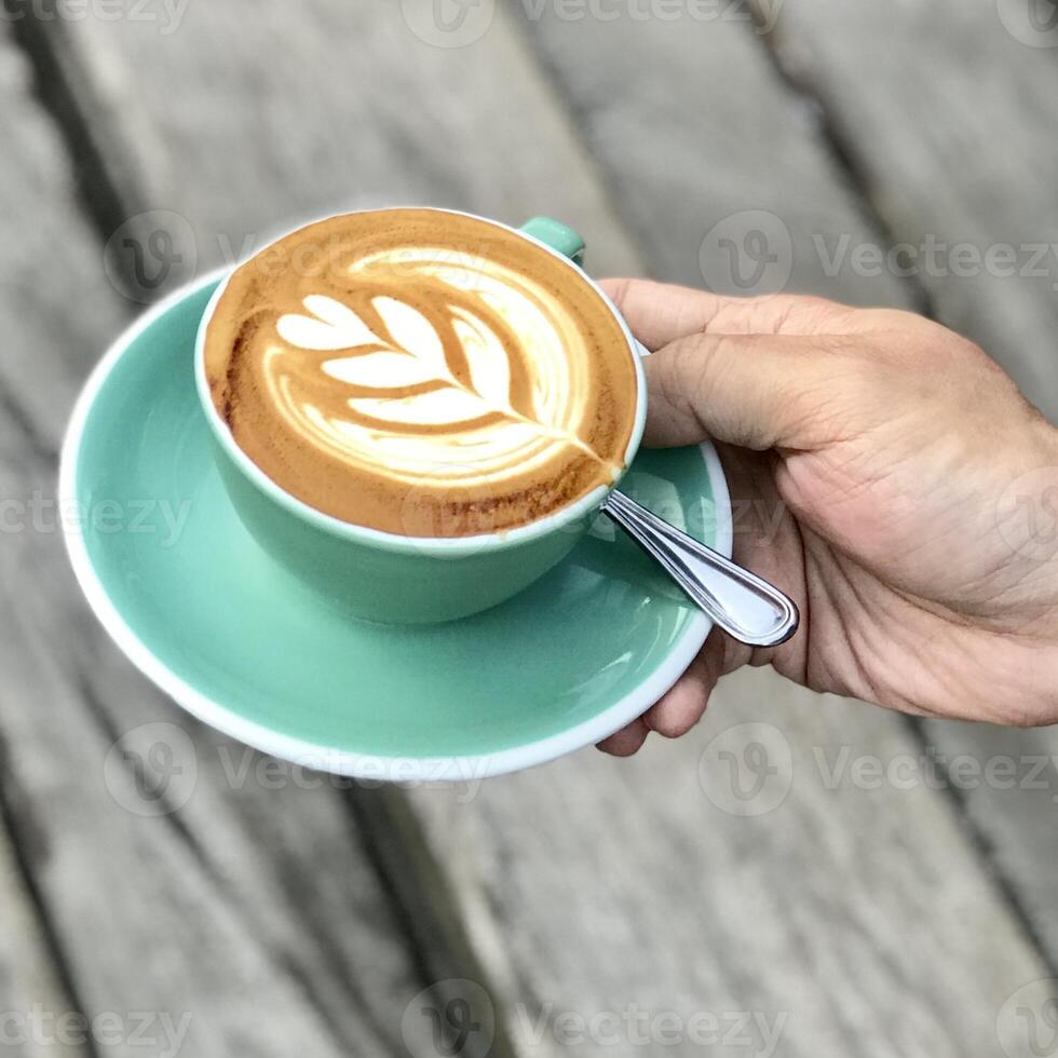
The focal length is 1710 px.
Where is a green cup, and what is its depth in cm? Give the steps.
Location: (396, 557)
Opposite edges: (273, 557), (642, 428)
Size in the image = sqrt((642 - 273)**2 + (557 - 428)**2) = 391 px
Physical size ~ 8.3 cm
Depth = focal length * physical size / size in the image = 1710 * 8.3 / 391 = 36.3 cm
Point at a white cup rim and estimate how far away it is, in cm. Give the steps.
Location: (398, 539)
Opposite edges: (204, 409), (635, 451)
Size in the image = sqrt((635 - 204)**2 + (451 - 409)**2) = 433 px
Physical size ~ 8.9 cm
Depth = focal length * physical size / size in the image = 1710 * 8.9 / 433 = 35.1 cm
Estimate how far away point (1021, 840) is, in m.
0.50
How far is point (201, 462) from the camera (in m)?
0.41
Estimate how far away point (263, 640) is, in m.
0.39
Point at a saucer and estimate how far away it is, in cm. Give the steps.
Location: (329, 653)
Opposite edges: (65, 513), (664, 691)
Size in the image = sqrt((664 - 65)**2 + (691 - 513)**2) = 625 px
Physical size ~ 14.2 cm
Depth = focal length * physical size / size in the image = 1710 * 14.2 / 625 = 38.9 cm
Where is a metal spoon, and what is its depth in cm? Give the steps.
Location: (710, 578)
Opposite edges: (607, 500), (788, 638)
Size in the image = sqrt((788 - 607)**2 + (638 - 500)**2) = 228 px
Physical size ~ 5.2 cm
Depth = focal length * physical size / size in the image = 1710 * 5.2 / 228 = 39.0 cm
